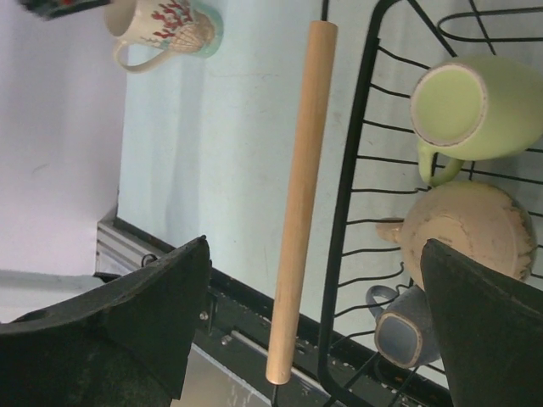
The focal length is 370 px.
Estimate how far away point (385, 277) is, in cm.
42.5
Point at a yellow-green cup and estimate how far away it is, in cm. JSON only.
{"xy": [481, 102], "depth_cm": 23.1}
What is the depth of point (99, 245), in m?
0.82
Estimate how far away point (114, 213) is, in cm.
81.7
